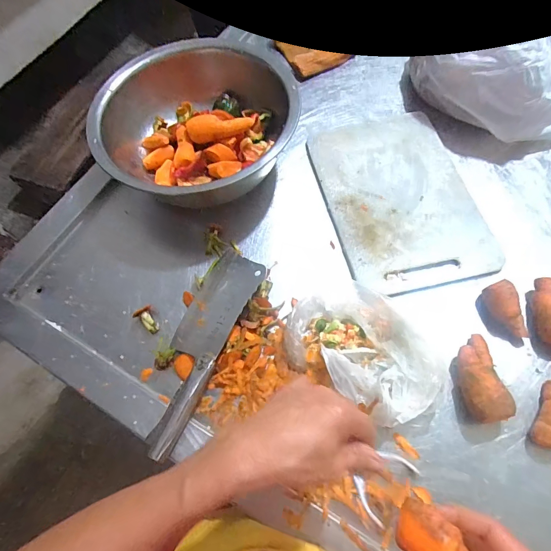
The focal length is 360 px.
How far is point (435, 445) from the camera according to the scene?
0.48 metres

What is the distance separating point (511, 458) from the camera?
464 mm

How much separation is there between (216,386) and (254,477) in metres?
0.25

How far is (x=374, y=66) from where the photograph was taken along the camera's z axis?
2.541 ft

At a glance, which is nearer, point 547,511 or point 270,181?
point 547,511

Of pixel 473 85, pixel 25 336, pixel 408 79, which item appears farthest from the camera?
pixel 408 79

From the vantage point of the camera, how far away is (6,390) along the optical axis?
1220mm

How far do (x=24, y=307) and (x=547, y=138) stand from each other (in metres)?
0.92

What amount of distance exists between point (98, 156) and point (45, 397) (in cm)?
101.4

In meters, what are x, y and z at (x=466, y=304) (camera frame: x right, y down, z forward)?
(0.290, 0.044, 0.552)

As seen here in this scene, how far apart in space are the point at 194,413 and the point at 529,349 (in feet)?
1.57

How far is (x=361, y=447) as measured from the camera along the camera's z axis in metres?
0.34

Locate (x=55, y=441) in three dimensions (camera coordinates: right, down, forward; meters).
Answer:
(-0.731, 0.553, 1.209)

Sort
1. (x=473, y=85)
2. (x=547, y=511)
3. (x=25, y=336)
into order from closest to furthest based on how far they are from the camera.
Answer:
(x=547, y=511), (x=25, y=336), (x=473, y=85)

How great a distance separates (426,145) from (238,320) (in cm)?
46.3

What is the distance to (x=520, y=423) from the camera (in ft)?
1.57

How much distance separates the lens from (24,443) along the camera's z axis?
3.901 feet

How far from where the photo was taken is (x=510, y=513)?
44.8 cm

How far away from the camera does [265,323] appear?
54.3 centimetres

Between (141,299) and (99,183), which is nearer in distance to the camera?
(141,299)

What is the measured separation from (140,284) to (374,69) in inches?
25.58

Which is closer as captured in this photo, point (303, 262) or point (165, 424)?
point (165, 424)

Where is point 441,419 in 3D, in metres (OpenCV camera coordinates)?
(0.222, 0.192, 0.486)
